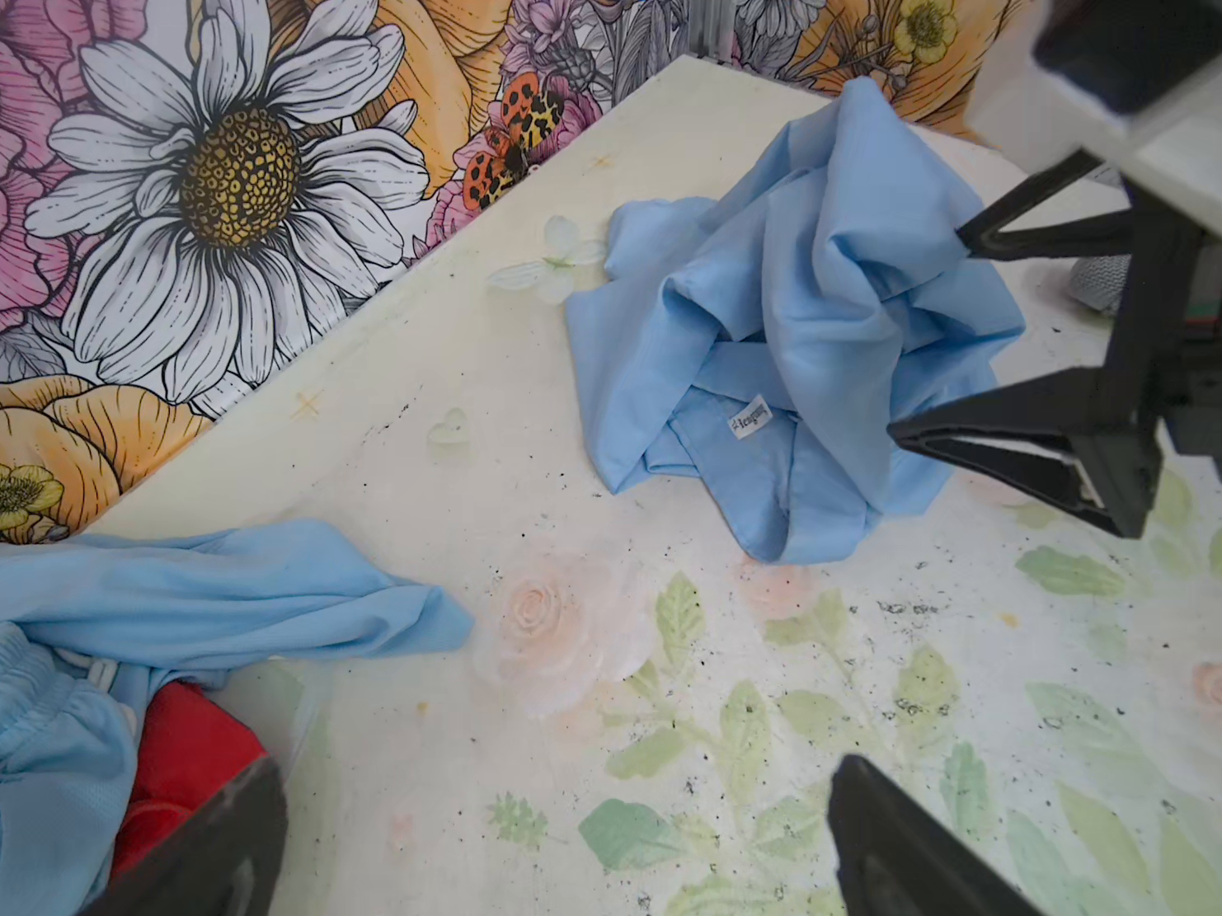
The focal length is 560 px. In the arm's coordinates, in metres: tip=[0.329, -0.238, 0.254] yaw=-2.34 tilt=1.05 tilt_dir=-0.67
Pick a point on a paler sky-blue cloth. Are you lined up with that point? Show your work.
Paler sky-blue cloth: at (807, 293)
Going straight down, the gripper lands at: (632, 839)
Offset right in the picture ≈ 0.114 m
Offset up in the picture ≈ 0.217 m
Picture right, in the arm's axes = (cos(yaw), sin(yaw)) = (cos(-2.34), sin(-2.34)) = (-0.696, -0.718)
Picture up, in the arm's axes = (-sin(yaw), cos(yaw)) = (0.718, -0.696)
Move = offset right × picture right + offset up × picture up = 0.114 × (-0.696, -0.718) + 0.217 × (0.718, -0.696) = (0.076, -0.233) m
New position = tip + move = (0.329, -0.238) + (0.076, -0.233) = (0.405, -0.471) m
Distance to move = √(0.076² + (-0.233)²) = 0.245 m
Lined up (within 0.02 m)? 0.245 ≥ 0.02, so no
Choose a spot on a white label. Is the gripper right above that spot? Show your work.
White label: at (753, 417)
Going straight down, the gripper lands at: (632, 839)
Offset right in the picture ≈ 0.101 m
Offset up in the picture ≈ 0.227 m
Picture right, in the arm's axes = (cos(yaw), sin(yaw)) = (cos(-2.34), sin(-2.34)) = (-0.696, -0.718)
Picture up, in the arm's axes = (-sin(yaw), cos(yaw)) = (0.718, -0.696)
Move = offset right × picture right + offset up × picture up = 0.101 × (-0.696, -0.718) + 0.227 × (0.718, -0.696) = (0.093, -0.231) m
New position = tip + move = (0.329, -0.238) + (0.093, -0.231) = (0.422, -0.469) m
Distance to move = √(0.093² + (-0.231)²) = 0.249 m
Lined up (within 0.02 m)? 0.249 ≥ 0.02, so no
